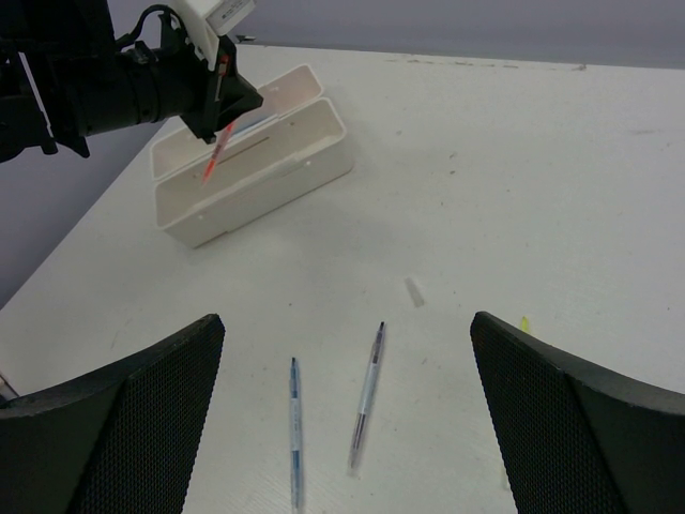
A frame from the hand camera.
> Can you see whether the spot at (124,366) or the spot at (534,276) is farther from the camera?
The spot at (534,276)
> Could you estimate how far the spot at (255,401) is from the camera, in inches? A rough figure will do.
17 inches
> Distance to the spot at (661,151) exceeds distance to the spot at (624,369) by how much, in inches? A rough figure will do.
3 inches
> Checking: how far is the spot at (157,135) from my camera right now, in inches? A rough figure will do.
30 inches
